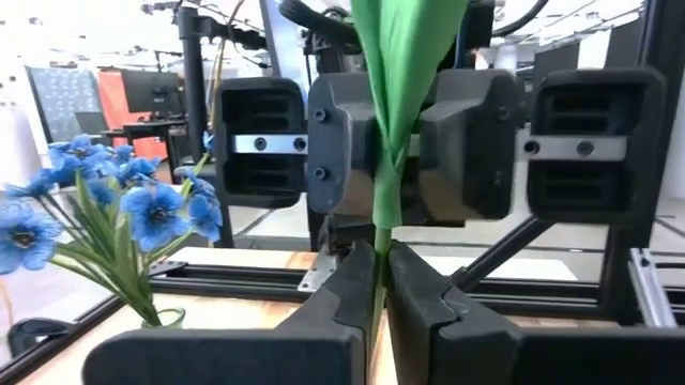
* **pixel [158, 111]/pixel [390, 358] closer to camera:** Pixel [390, 358]
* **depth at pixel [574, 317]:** 0.475 m
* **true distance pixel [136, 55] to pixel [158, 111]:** 1.644 m
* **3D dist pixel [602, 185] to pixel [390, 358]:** 0.343 m
